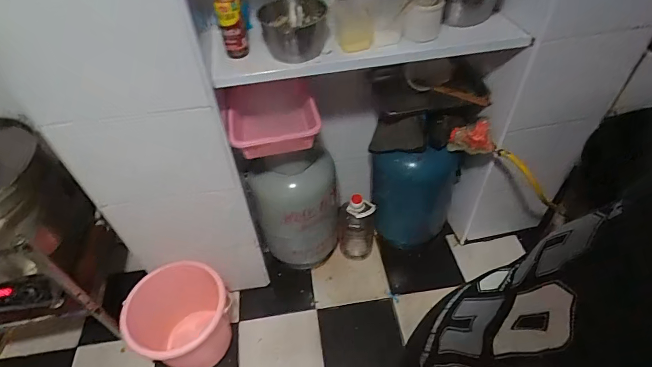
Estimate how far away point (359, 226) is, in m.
1.478
